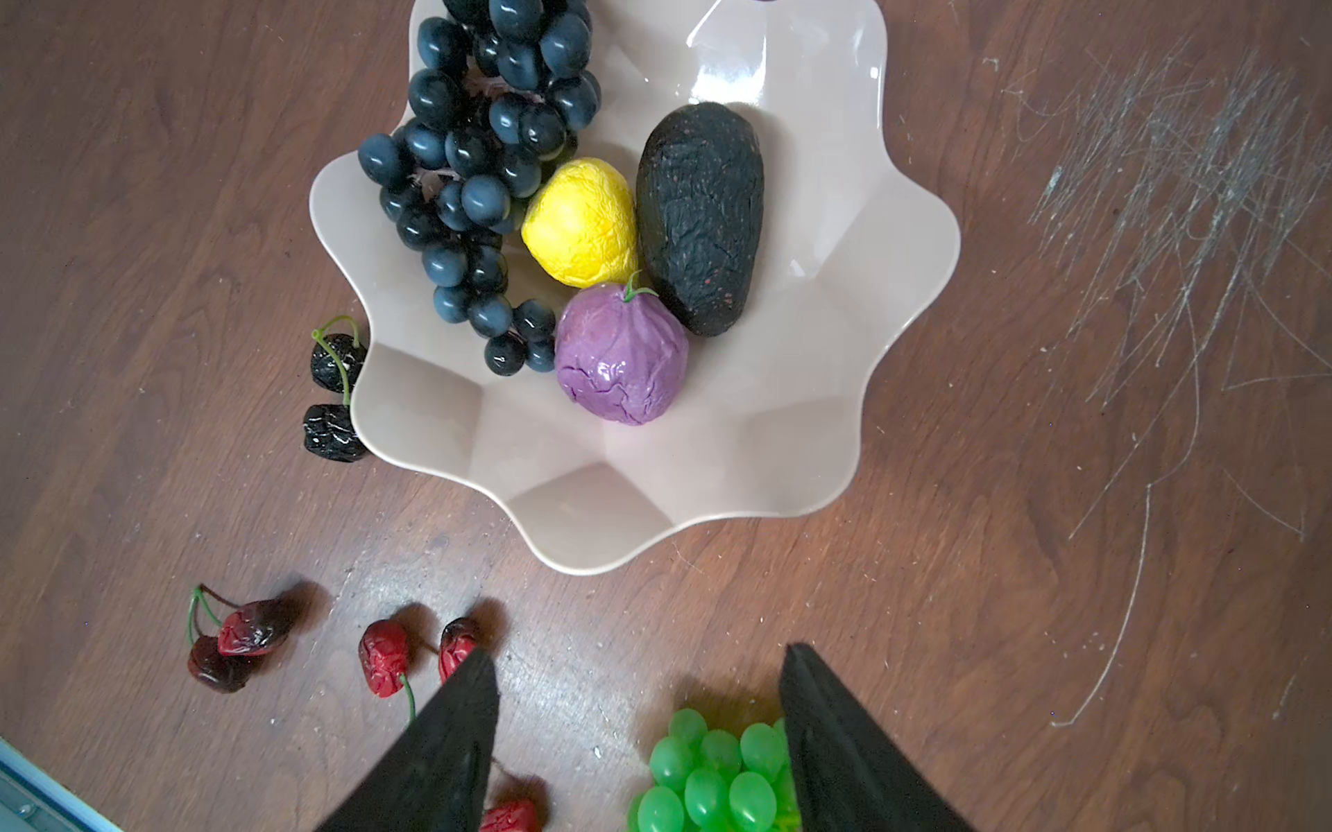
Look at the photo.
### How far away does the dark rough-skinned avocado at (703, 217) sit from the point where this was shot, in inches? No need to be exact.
8

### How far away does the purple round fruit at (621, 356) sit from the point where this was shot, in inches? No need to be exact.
7

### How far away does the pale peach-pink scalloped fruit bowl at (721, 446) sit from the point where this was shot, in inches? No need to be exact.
8

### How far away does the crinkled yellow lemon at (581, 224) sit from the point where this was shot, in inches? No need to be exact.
8

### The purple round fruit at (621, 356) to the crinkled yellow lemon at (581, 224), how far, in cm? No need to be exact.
6

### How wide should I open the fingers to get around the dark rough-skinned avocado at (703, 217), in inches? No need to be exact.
2

